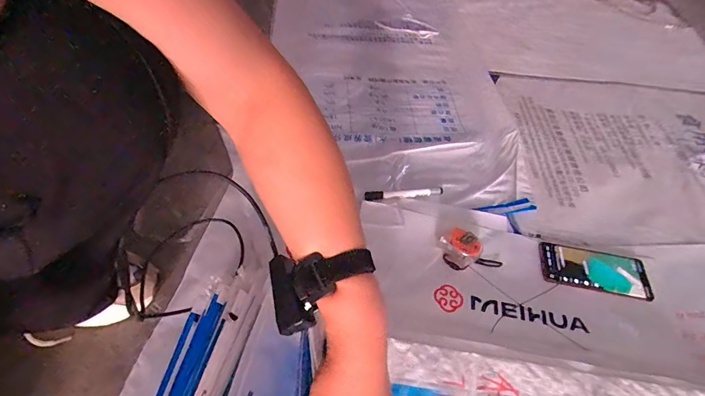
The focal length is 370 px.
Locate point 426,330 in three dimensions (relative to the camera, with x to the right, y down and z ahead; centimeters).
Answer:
(10.0, 17.8, 50.4)

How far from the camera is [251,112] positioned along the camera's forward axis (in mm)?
308

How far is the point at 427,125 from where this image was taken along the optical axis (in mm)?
843

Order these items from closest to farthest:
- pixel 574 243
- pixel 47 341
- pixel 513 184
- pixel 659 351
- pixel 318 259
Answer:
pixel 318 259 < pixel 47 341 < pixel 659 351 < pixel 574 243 < pixel 513 184

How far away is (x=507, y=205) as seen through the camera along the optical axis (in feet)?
2.250

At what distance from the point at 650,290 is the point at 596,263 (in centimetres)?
8.5

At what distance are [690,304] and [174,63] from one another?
0.783 meters

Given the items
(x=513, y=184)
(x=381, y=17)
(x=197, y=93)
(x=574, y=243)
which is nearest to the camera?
(x=197, y=93)

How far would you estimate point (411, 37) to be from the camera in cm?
102.8

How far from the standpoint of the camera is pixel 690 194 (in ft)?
2.464

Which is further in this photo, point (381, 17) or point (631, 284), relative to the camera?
point (381, 17)

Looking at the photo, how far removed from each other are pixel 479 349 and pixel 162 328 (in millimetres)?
423

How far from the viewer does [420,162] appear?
761 millimetres

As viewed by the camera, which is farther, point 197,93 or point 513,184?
point 513,184

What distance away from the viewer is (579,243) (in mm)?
653

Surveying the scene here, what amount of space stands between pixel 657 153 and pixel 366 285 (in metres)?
0.858

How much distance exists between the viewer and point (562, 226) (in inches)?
26.96

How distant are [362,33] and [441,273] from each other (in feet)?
2.580

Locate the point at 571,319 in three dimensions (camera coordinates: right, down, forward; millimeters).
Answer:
(328, 183, 563)

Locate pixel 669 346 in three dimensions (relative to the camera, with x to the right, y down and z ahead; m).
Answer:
(0.469, 0.220, 0.554)

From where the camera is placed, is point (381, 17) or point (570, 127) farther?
point (381, 17)

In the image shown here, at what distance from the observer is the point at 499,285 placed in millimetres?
593

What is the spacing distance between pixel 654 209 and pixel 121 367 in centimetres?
96.3
